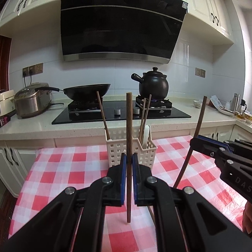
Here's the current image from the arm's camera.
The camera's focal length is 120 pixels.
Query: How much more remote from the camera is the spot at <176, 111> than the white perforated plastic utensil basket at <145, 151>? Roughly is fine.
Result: 0.42 m.
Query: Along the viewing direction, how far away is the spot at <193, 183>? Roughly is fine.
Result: 0.32 m.
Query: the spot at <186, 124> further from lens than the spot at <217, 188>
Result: Yes.
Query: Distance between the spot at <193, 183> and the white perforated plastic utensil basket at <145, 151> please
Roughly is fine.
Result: 0.21 m.
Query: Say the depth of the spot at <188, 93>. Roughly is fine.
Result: 1.19 m.
